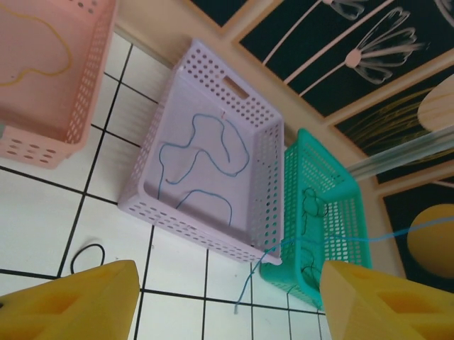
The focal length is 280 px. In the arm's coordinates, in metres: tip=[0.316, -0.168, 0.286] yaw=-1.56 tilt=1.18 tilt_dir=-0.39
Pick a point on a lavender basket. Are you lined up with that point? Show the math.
Lavender basket: pixel (191, 228)
Going straight down, the gripper lands at: (25, 317)
Gap right in the image ≈ 0.145 m
Gap up in the image ≈ 0.112 m
Image right, in the arm's axes = (cos(yaw), sin(yaw)) = (cos(-1.56), sin(-1.56)) = (0.011, -1.000)
Image up, in the arm's axes = (-sin(yaw), cos(yaw)) = (1.000, 0.011)
Move = gap right · image right + gap up · image up = 0.145 · (0.011, -1.000) + 0.112 · (1.000, 0.011) = (0.114, -0.144) m
Goal = tip + move = (0.316, -0.168) + (0.114, -0.144) = (0.430, -0.312) m
Distance to move = √(0.114² + (-0.144)²) = 0.184 m
Lined up (within 0.02 m)? 0.184 ≥ 0.02, so no
